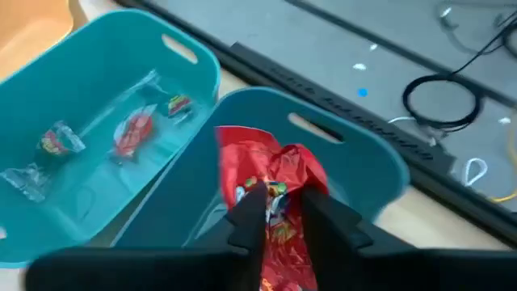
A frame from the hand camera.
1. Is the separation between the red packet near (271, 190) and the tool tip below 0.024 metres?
Yes
